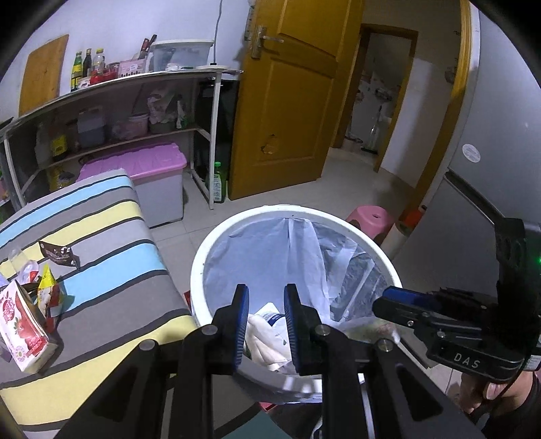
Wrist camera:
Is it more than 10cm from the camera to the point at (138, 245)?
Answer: yes
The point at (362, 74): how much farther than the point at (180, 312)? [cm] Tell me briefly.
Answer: 187.6cm, approximately.
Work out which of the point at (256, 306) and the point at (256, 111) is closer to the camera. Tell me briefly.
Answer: Should be the point at (256, 306).
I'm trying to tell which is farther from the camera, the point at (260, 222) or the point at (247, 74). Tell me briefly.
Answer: That's the point at (247, 74).
